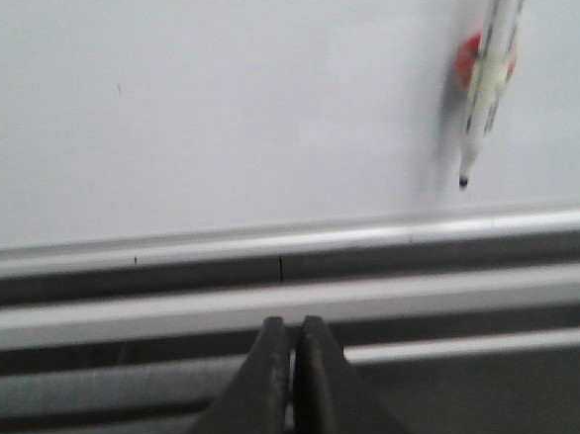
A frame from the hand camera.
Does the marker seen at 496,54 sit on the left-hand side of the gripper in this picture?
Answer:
no
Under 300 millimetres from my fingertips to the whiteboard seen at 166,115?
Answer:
yes
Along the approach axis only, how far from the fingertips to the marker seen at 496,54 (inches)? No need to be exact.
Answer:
roughly 5 inches
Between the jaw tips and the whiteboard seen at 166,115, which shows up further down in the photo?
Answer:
the jaw tips
